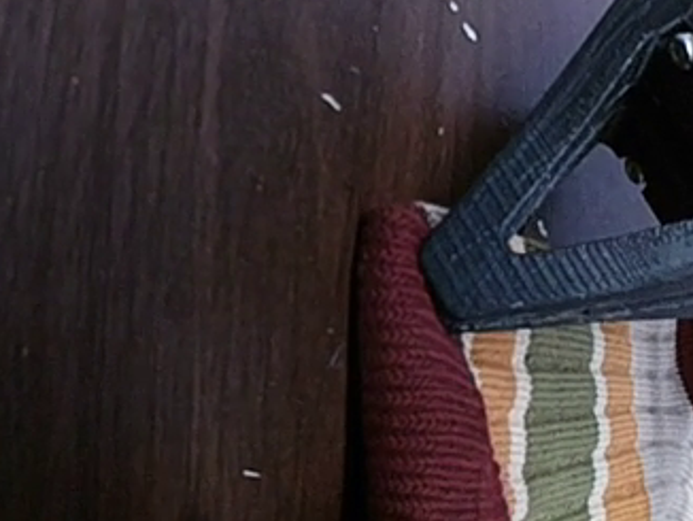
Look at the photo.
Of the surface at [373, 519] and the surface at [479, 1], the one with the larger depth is the surface at [479, 1].
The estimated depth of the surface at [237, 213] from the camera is 11 centimeters.
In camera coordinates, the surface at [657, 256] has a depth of 11 centimeters.
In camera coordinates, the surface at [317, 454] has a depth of 12 centimeters.
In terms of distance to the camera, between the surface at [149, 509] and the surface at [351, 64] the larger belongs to the surface at [351, 64].
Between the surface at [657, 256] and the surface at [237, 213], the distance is 7 centimeters.
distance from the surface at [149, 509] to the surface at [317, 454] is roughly 3 centimeters
